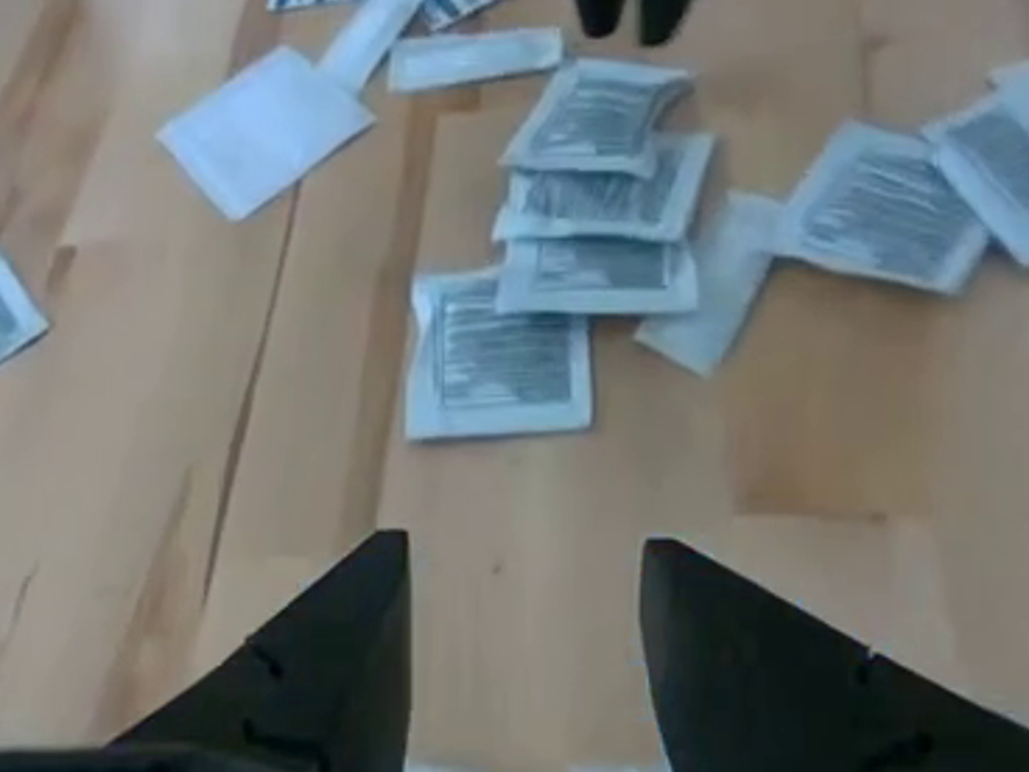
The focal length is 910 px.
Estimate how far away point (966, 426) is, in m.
0.21
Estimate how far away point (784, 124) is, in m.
0.26
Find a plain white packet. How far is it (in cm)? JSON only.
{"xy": [267, 127], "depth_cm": 31.4}
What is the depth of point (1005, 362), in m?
0.21
